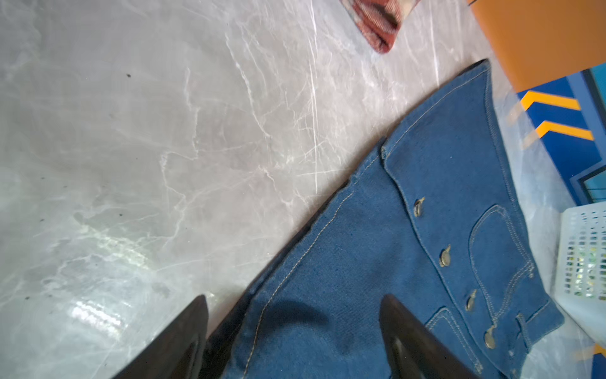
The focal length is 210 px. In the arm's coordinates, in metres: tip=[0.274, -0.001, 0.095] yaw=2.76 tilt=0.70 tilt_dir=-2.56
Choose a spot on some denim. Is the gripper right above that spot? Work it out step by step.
Denim: pixel (300, 328)
Going straight down, the gripper lands at: (247, 262)
Gap right in the image ~ 0.042 m
Gap up in the image ~ -0.052 m
Image right, in the arm's axes = (cos(yaw), sin(yaw)) = (cos(2.76), sin(2.76)) = (-0.928, 0.372)
Image up, in the arm's axes = (-sin(yaw), cos(yaw)) = (-0.372, -0.928)
Move = gap right * image right + gap up * image up = 0.042 * (-0.928, 0.372) + (-0.052) * (-0.372, -0.928) = (-0.020, 0.064) m
Target = tip + move = (0.274, -0.001) + (-0.020, 0.064) = (0.254, 0.063) m
Distance to move = sqrt((-0.020)**2 + 0.064**2) = 0.067 m
Lined up (within 0.02 m)? 0.067 >= 0.02, so no
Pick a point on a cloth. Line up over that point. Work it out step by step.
Cloth: pixel (377, 16)
Going straight down, the gripper lands at: (247, 262)
Gap right in the image ~ 0.128 m
Gap up in the image ~ 0.230 m
Image right, in the arm's axes = (cos(yaw), sin(yaw)) = (cos(2.76), sin(2.76)) = (-0.928, 0.372)
Image up, in the arm's axes = (-sin(yaw), cos(yaw)) = (-0.372, -0.928)
Move = gap right * image right + gap up * image up = 0.128 * (-0.928, 0.372) + 0.230 * (-0.372, -0.928) = (-0.204, -0.166) m
Target = tip + move = (0.274, -0.001) + (-0.204, -0.166) = (0.070, -0.167) m
Distance to move = sqrt((-0.204)**2 + (-0.166)**2) = 0.263 m
Lined up before moving (within 0.02 m)? 0.263 >= 0.02, so no
